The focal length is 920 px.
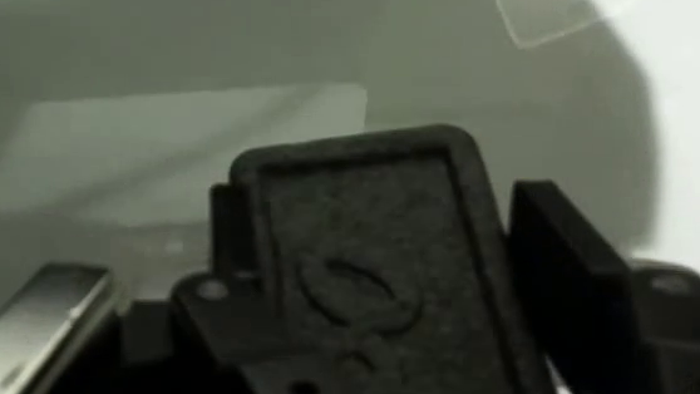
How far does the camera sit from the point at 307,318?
155 mm

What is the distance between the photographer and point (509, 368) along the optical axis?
0.151 meters

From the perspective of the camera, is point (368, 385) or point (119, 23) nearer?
point (368, 385)

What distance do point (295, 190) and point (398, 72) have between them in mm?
139

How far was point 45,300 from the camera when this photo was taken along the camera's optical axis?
0.378ft

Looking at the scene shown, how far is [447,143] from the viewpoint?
7.07 inches

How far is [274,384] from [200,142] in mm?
187

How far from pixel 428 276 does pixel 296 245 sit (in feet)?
0.077

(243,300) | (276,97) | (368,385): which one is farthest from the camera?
(276,97)

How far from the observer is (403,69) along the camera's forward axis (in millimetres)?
304

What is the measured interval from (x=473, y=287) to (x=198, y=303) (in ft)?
0.189

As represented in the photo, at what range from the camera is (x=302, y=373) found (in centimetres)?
10.0

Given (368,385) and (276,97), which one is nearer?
(368,385)

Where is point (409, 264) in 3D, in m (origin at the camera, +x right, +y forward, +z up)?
(0.010, 0.163, -0.012)

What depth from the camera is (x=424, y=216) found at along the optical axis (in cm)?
17.1

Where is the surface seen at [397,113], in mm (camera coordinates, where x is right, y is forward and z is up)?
(14, 289, 26)

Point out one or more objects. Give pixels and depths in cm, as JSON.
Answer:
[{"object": "eraser", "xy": [388, 260], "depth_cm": 16.4}]

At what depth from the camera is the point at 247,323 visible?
0.115 meters
